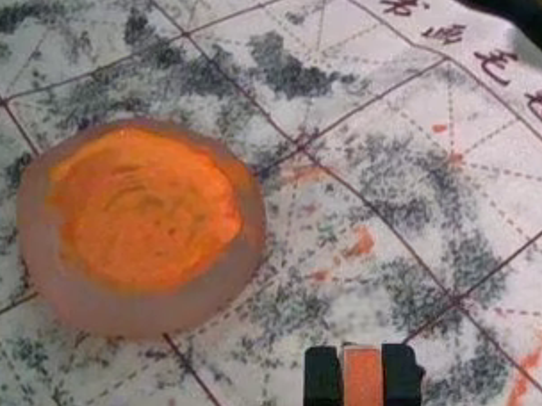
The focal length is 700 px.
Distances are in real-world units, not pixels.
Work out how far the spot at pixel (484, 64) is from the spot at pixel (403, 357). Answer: 24.2 cm
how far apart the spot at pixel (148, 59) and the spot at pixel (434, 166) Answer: 15.4 cm
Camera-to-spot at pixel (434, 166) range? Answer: 31.5 cm
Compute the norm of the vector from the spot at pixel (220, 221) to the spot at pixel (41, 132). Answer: 10.3 cm
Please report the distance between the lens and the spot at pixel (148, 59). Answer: 35.9 cm
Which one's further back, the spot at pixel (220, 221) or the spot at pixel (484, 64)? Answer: the spot at pixel (484, 64)
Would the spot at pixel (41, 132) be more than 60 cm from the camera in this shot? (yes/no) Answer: no
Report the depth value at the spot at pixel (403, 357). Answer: 15.4 cm
